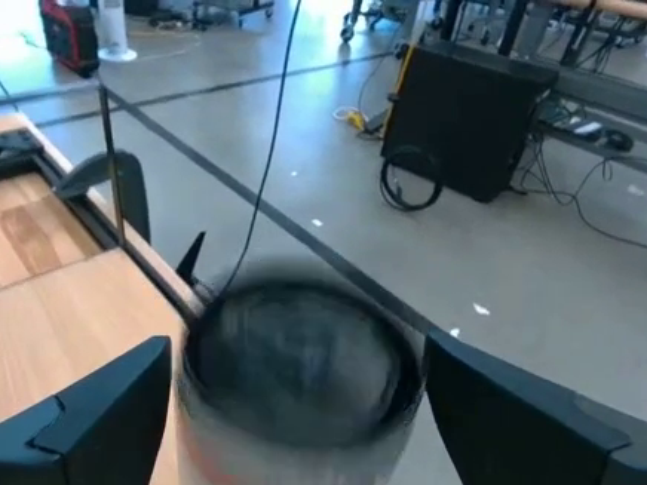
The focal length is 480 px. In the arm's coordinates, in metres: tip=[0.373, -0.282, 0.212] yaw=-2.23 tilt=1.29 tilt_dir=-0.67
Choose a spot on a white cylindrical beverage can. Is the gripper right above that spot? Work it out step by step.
White cylindrical beverage can: at (297, 401)
Where the gripper would land: (303, 350)
Error right in the image ≈ -0.003 m
Error up in the image ≈ -0.017 m
Image right, in the arm's axes = (cos(yaw), sin(yaw)) = (cos(-2.23), sin(-2.23)) = (-0.612, -0.790)
Image up, in the arm's axes = (-sin(yaw), cos(yaw)) = (0.790, -0.612)
Move = error right × image right + error up × image up = -0.003 × (-0.612, -0.790) + (-0.017) × (0.790, -0.612) = (-0.012, 0.013) m
Goal = tip + move = (0.373, -0.282) + (-0.012, 0.013) = (0.361, -0.269) m
Length of the move = √((-0.012)² + 0.013²) = 0.018 m
Lined up (within 0.02 m)? 0.018 < 0.02, so yes
